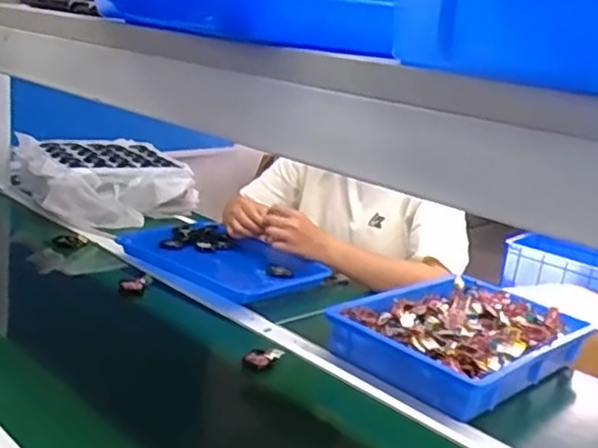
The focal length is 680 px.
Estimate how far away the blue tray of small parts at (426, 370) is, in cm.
99.4
